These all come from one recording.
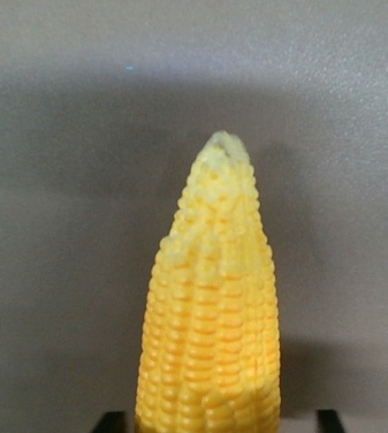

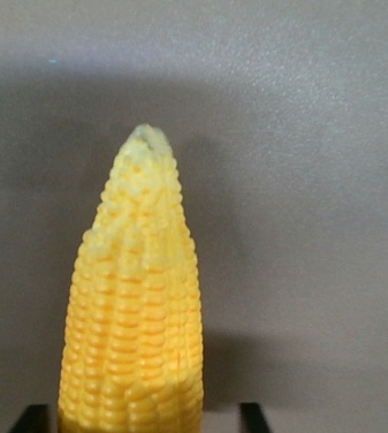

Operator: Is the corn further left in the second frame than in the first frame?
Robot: yes
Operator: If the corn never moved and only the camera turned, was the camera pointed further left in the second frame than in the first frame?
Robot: no
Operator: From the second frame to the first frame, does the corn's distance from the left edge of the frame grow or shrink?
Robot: grow
